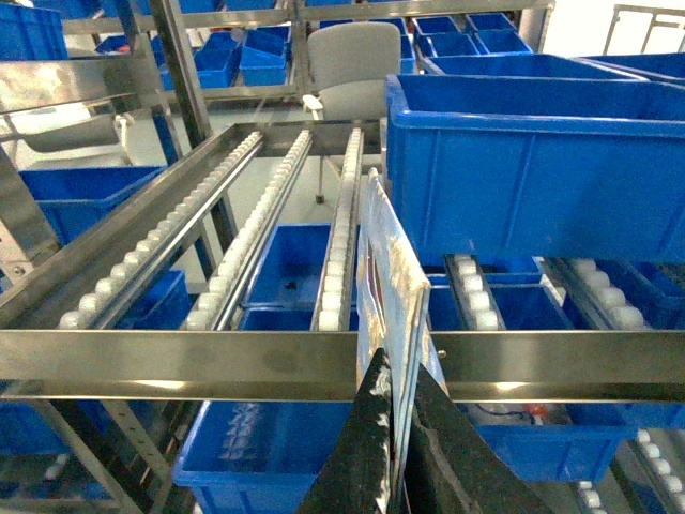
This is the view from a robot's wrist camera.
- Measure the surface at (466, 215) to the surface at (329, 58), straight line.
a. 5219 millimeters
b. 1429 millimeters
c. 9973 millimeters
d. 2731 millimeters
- b
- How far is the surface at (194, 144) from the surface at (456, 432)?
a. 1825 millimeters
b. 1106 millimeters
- b
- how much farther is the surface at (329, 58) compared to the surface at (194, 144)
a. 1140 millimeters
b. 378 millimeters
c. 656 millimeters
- c
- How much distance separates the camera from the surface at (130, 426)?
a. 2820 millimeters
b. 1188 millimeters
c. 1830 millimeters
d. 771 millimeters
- d
